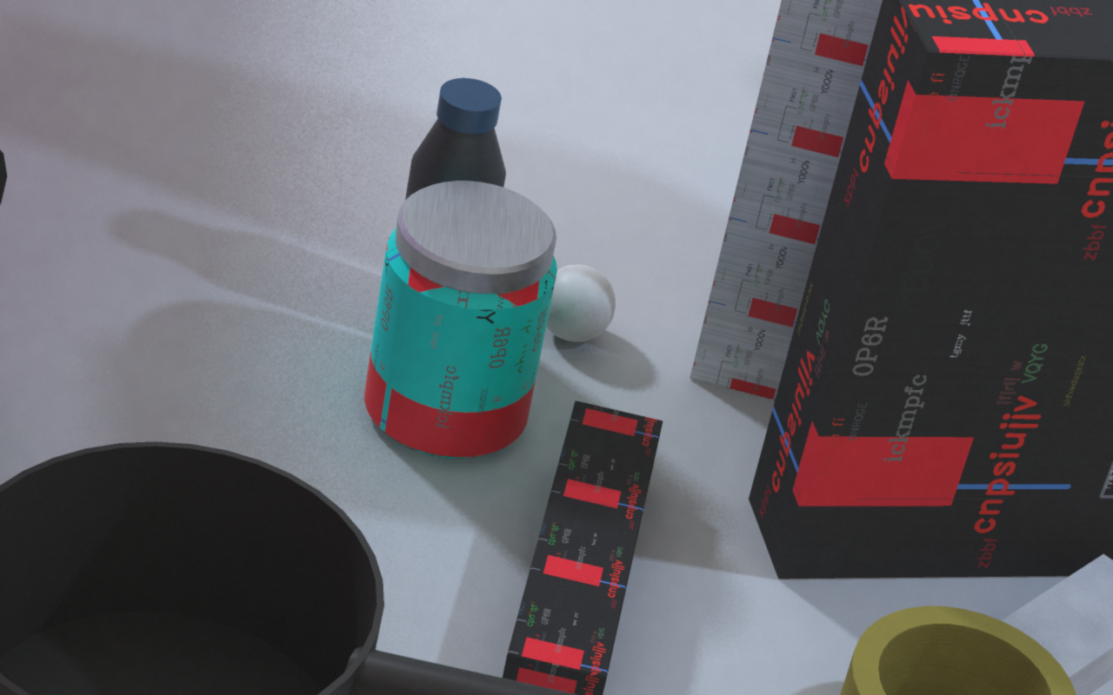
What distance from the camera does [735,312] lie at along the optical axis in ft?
4.30

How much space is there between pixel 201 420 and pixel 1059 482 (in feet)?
1.33

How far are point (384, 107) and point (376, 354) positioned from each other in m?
0.29

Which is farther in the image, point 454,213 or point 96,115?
point 96,115

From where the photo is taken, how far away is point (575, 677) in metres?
1.10

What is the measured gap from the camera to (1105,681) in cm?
120.4

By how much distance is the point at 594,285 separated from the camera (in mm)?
1328

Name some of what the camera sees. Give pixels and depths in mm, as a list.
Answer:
- jar [461, 319]: 1202 mm
- ball [581, 303]: 1324 mm

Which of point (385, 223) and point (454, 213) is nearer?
point (454, 213)

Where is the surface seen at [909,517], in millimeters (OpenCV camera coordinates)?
(164, 79, 1217)

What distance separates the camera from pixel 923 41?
41.81 inches

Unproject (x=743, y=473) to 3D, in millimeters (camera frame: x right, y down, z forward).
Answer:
(92, 62, 1286)

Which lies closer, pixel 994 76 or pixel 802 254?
pixel 994 76

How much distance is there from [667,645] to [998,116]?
282mm

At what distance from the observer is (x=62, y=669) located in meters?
1.10

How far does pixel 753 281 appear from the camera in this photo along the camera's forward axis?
1.30 m

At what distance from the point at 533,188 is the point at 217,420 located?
0.933 ft

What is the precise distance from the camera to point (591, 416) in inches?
48.87
